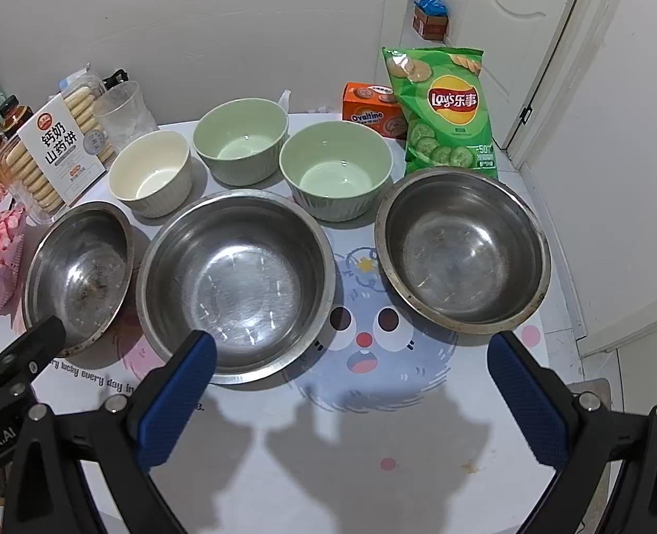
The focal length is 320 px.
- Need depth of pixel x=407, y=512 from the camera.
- ~22 cm
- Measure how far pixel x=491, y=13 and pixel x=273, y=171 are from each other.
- ~161 cm
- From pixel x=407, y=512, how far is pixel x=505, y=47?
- ~170 cm
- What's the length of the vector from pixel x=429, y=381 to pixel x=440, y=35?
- ~269 cm
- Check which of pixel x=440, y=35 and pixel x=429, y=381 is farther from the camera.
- pixel x=440, y=35
